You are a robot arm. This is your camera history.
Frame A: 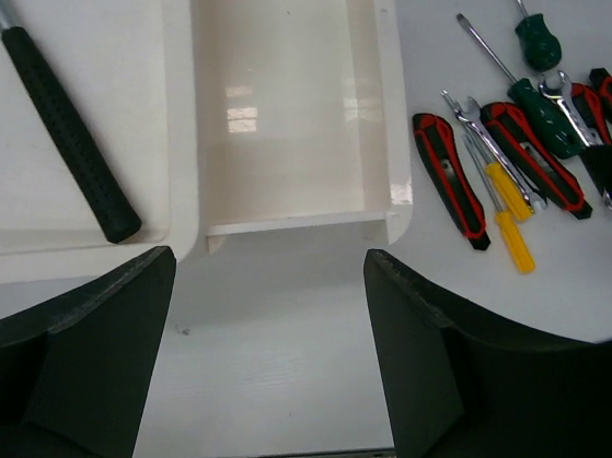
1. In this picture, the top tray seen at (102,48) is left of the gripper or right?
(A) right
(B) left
(B) left
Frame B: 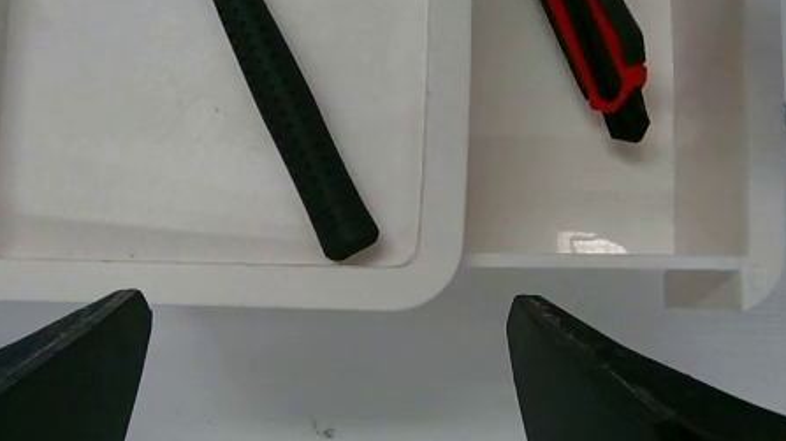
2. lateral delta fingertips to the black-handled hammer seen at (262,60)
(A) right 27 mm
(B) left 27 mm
(B) left 27 mm
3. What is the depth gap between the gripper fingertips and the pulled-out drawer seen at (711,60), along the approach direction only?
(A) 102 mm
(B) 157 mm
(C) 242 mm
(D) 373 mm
(B) 157 mm
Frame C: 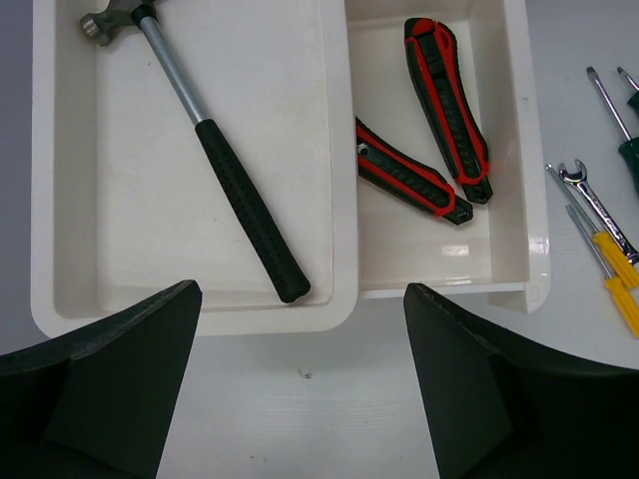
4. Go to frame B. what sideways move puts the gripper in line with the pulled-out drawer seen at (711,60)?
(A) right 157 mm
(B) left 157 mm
(A) right 157 mm
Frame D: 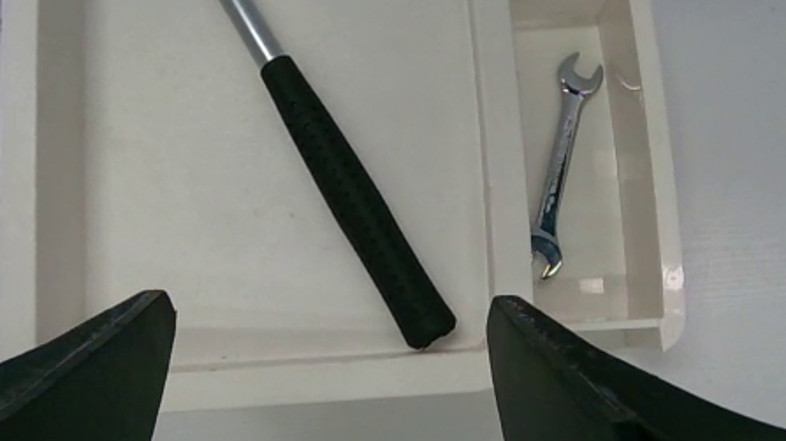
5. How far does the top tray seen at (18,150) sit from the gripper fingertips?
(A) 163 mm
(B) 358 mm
(A) 163 mm
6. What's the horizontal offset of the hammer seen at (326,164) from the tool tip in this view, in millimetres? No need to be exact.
Left 5 mm.
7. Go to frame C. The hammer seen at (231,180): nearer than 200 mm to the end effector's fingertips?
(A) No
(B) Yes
(B) Yes
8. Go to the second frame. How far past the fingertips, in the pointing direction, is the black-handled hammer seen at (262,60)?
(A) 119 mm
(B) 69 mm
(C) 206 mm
(A) 119 mm
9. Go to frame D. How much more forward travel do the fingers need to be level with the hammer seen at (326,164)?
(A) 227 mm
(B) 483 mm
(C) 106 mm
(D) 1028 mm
(C) 106 mm
